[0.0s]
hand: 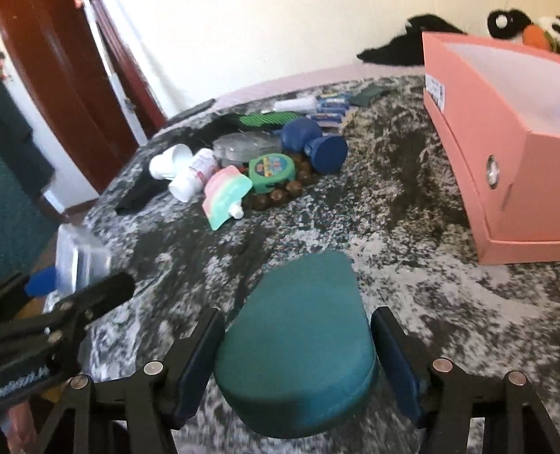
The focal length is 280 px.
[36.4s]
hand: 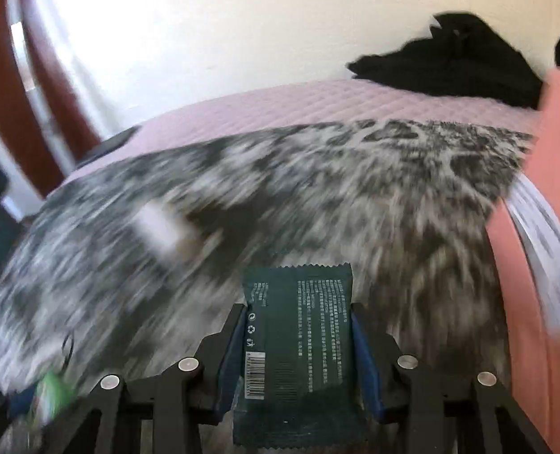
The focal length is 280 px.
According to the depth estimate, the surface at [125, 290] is 20.6 cm from the camera.
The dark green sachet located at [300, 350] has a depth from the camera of 8.8 cm.
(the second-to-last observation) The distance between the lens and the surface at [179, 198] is 38.9 cm.
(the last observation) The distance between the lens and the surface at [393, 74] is 35.4 cm.
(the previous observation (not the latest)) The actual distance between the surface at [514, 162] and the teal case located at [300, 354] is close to 17.2 cm.
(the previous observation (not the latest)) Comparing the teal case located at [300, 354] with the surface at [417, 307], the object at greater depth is the surface at [417, 307].
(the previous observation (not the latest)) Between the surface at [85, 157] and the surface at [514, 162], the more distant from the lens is the surface at [85, 157].
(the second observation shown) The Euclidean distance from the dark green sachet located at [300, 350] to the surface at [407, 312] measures 8.7 cm.
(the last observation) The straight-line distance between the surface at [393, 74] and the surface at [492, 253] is 33.1 cm.
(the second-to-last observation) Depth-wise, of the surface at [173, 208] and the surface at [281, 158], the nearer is the surface at [281, 158].
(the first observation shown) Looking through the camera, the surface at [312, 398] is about 6.8 cm away.
